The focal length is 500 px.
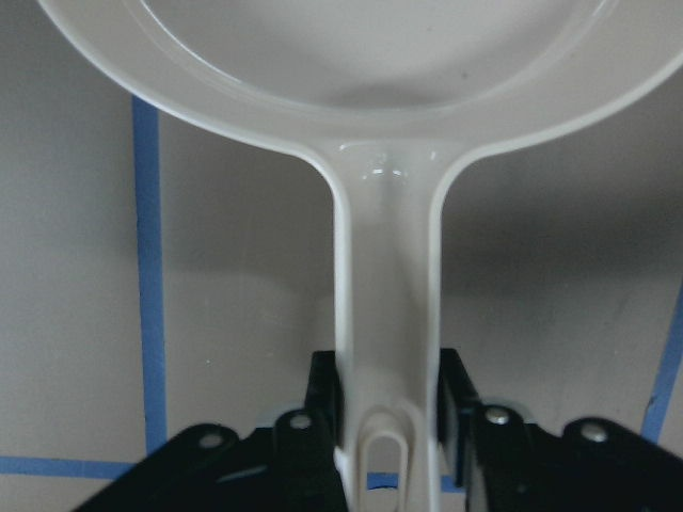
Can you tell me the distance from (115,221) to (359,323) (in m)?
0.119

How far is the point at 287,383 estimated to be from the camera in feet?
0.747

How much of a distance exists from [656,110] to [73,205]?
0.241 metres

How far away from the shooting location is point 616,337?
0.749ft

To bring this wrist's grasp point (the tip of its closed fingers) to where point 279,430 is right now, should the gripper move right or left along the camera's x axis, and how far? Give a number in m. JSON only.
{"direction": "left", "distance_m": 0.027}

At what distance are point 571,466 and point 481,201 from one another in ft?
0.417

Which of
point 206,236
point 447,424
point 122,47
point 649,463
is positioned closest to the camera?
point 649,463

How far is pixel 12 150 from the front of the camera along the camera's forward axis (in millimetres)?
197

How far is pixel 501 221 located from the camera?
21.2 cm

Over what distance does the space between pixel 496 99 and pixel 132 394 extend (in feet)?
0.658

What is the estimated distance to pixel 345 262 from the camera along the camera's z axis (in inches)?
6.03

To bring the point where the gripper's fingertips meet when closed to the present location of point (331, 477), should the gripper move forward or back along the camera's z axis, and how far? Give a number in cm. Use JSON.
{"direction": "back", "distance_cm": 7.3}

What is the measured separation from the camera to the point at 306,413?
4.53 inches

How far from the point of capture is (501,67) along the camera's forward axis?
0.625 feet

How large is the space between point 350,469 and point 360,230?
72mm

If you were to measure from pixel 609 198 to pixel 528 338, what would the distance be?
70 mm

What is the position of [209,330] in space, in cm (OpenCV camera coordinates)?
(-6.2, 3.3, 22.0)

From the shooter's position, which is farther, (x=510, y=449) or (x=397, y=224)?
(x=397, y=224)

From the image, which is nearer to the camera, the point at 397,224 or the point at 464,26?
the point at 397,224

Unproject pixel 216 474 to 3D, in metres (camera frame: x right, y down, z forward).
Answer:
(-0.027, 0.044, 0.099)

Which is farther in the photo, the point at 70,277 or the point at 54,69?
the point at 70,277

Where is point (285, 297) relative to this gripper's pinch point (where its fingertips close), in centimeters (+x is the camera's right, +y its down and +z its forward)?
(-4.0, -2.0, 5.8)

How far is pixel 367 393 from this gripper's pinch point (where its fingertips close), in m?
0.010

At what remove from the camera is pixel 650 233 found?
0.709 feet

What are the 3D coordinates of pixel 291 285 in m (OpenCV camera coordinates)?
(-0.025, 0.013, 0.216)

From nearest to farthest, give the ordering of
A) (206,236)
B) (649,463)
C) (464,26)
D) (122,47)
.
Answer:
(649,463)
(122,47)
(464,26)
(206,236)

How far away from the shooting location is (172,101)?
0.504 ft
